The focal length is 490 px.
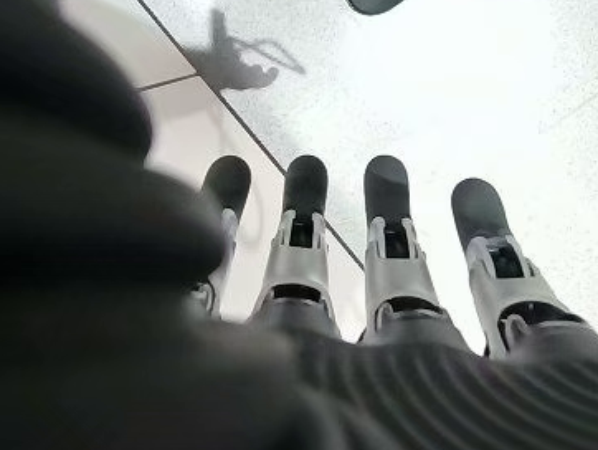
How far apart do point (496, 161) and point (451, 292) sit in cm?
15.8

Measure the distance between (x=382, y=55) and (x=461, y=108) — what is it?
10.2cm

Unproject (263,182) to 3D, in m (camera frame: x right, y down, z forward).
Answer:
(-0.031, -0.038, 0.428)

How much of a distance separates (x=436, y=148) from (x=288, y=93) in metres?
0.172

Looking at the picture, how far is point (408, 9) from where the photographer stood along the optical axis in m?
0.483

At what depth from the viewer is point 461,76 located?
501mm

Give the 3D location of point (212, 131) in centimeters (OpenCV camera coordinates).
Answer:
(-7.2, -7.9, 40.4)

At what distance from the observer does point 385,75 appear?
50.5 cm

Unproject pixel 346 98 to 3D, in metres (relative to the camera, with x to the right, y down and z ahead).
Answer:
(0.051, -0.136, 0.514)

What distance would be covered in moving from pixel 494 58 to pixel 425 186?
151mm

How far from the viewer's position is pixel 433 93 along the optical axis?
20.01 inches

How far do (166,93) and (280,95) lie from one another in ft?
0.560

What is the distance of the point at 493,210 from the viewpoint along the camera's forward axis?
0.120m

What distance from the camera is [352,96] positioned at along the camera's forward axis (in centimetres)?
51.3

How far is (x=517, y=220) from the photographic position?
0.544m

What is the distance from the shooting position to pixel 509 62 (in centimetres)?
49.3

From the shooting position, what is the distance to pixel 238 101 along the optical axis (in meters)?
0.519
